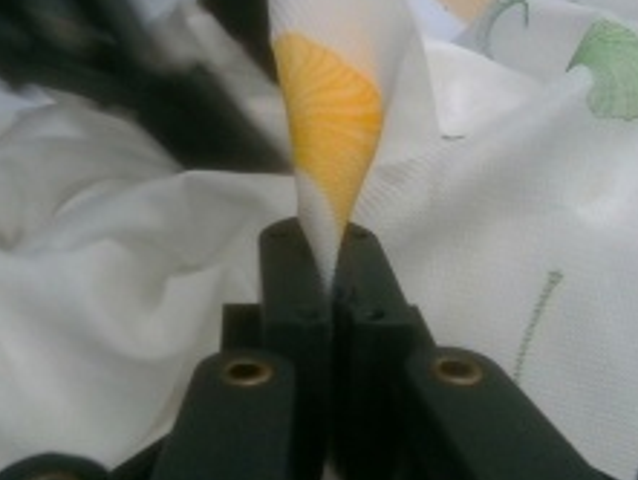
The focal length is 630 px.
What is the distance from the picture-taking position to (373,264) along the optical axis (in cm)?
9.2

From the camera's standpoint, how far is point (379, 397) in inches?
3.07

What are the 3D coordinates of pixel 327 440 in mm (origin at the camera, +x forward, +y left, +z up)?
(81, -1, -26)

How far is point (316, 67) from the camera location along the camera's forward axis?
10.4 centimetres

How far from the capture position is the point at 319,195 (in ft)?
0.317

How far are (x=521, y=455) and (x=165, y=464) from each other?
0.105 ft

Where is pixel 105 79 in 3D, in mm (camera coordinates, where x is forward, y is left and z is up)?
(137, 48, 36)

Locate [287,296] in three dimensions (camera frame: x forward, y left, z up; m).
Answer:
(0.083, 0.004, -0.007)

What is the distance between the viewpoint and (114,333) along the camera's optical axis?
0.177 m

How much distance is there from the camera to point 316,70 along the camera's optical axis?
0.339 feet

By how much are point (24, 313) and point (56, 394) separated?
0.085 ft

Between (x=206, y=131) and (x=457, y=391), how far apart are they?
10.5cm

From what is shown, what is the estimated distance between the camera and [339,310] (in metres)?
0.082

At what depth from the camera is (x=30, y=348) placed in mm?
181

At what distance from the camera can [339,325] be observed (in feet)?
0.268

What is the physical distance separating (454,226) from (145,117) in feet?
0.260
